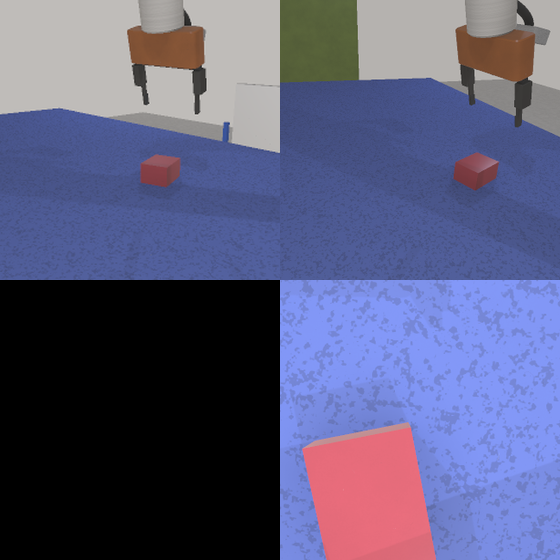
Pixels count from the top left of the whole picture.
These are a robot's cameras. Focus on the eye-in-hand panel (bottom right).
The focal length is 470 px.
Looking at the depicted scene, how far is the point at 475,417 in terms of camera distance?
25.4cm

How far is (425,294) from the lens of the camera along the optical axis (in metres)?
0.249

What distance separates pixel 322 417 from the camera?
0.250 m

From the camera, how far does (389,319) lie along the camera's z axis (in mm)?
249

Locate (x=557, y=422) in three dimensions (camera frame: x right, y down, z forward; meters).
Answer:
(0.072, 0.002, 0.257)

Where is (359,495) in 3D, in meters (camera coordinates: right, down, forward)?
(-0.028, 0.036, 0.216)

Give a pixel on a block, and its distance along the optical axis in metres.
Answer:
(370, 504), 0.217 metres

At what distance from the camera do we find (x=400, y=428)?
0.711 ft

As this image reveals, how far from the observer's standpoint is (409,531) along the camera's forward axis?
21.9cm

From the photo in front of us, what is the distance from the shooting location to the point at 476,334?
0.252m

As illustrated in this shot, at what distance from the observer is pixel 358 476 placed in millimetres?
216
